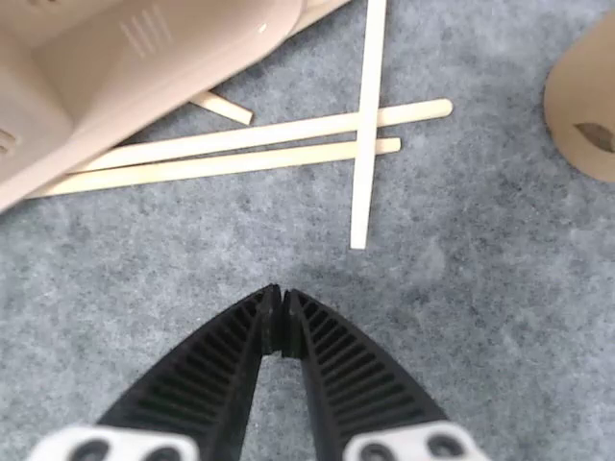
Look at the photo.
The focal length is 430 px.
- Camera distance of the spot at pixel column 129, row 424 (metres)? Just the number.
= 0.078
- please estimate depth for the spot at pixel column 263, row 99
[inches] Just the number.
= 5.6
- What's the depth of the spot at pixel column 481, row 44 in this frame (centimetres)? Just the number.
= 14.8
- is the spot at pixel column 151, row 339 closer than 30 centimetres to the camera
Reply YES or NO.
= YES
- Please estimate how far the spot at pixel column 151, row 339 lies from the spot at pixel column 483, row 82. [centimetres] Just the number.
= 13.7
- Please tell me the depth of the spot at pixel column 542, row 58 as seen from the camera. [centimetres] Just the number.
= 14.9
